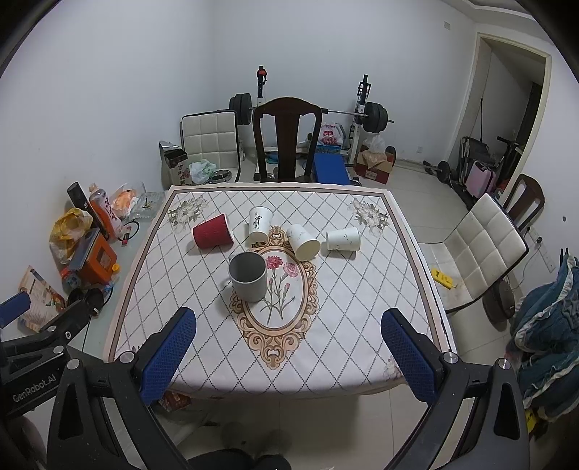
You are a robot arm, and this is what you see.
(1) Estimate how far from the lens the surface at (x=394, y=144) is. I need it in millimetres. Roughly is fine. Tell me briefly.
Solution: Close to 2333mm.
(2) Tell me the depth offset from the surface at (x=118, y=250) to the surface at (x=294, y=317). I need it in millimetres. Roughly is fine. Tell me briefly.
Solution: Approximately -105mm.
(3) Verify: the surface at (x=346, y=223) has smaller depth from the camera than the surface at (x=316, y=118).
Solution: Yes.
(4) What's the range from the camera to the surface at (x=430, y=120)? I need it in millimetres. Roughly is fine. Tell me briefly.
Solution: I'd say 2025mm.
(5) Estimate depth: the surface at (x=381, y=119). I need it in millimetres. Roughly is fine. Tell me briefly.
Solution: Estimated at 1722mm.
